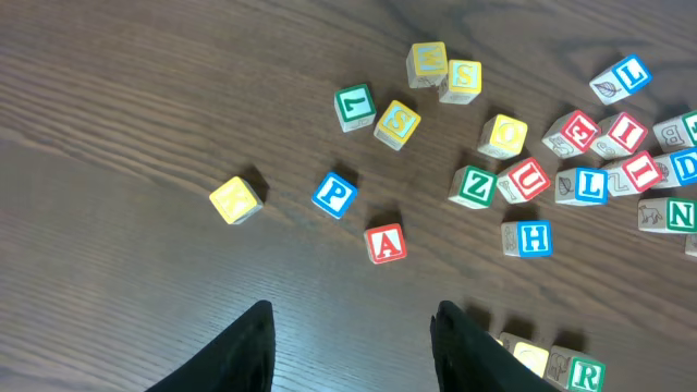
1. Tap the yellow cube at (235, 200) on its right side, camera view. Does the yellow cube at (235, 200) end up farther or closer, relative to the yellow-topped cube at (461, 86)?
farther
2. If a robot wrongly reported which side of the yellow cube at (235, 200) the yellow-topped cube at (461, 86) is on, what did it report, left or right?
left
